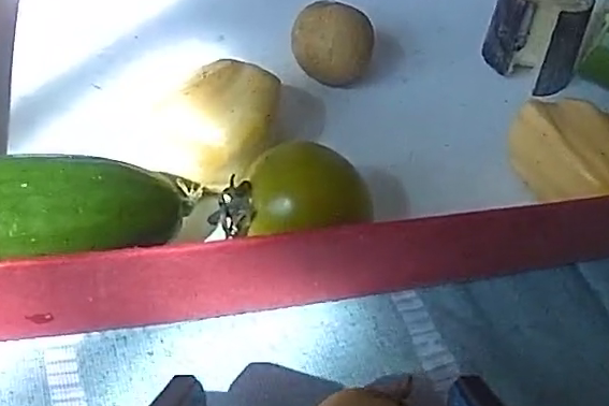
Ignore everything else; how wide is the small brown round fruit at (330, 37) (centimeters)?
~2.7 cm.
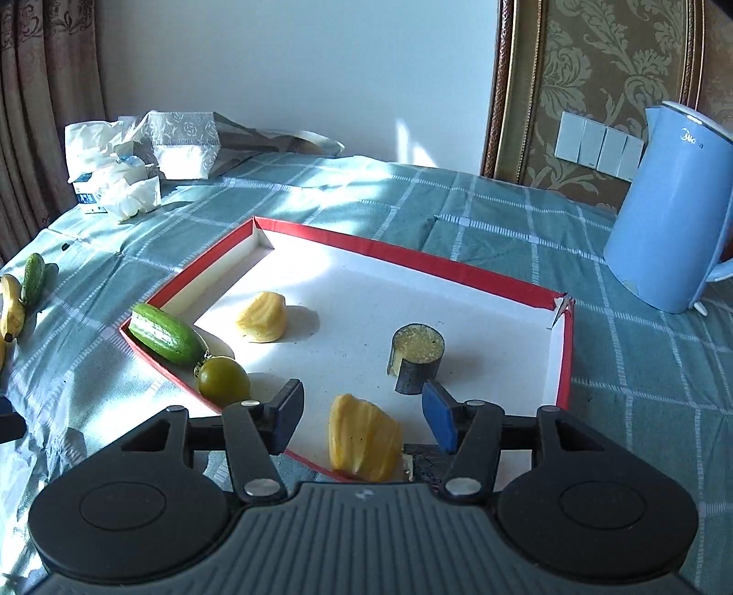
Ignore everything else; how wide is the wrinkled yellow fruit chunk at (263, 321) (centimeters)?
~3.6 cm.
